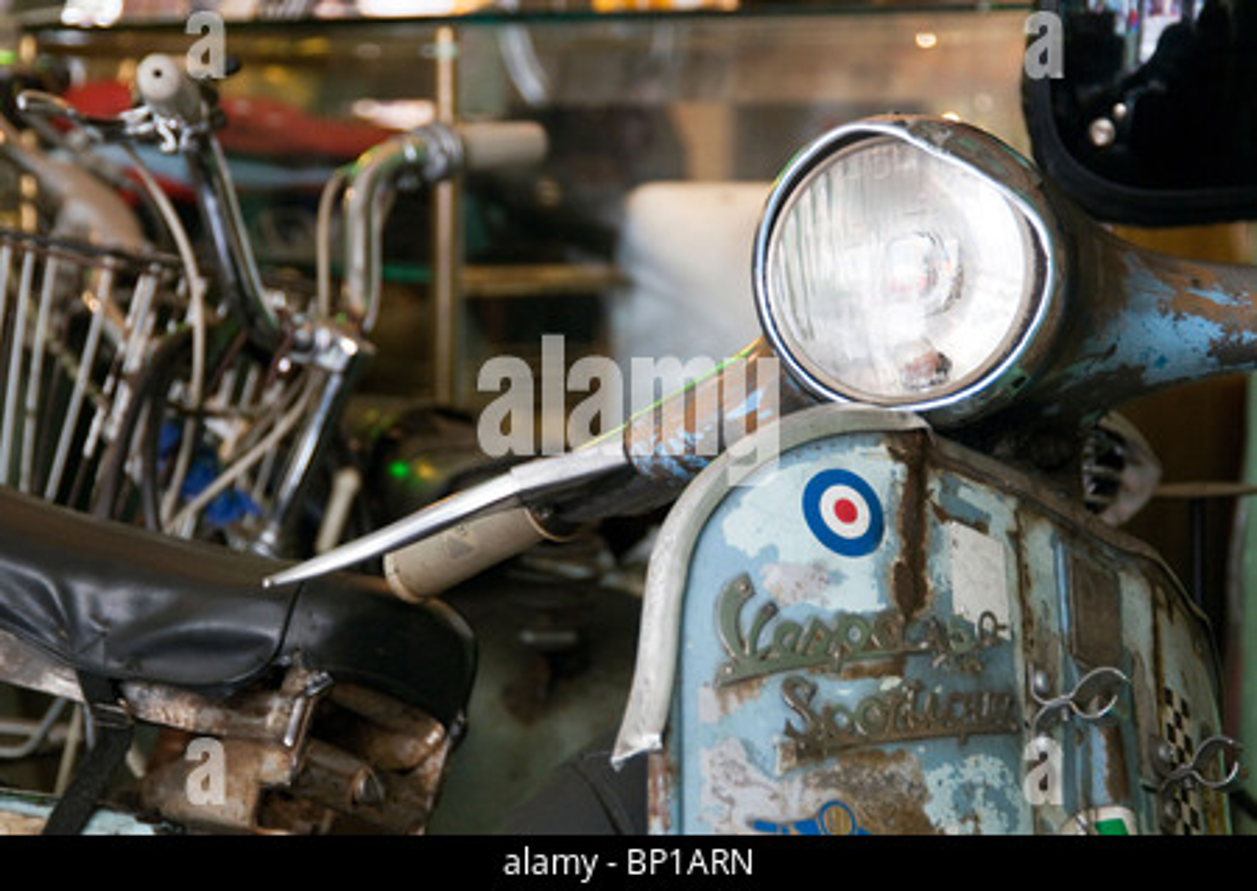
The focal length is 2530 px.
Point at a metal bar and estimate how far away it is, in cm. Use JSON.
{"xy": [445, 233], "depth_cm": 270.0}
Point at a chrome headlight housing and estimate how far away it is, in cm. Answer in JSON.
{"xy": [909, 269], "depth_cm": 127.8}
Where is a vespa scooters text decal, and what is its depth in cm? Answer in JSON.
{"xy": [861, 646], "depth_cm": 123.9}
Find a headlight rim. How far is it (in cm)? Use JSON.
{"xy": [1006, 185], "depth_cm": 124.2}
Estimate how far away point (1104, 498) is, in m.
1.644
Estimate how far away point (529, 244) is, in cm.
288.9
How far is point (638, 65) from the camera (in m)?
2.991
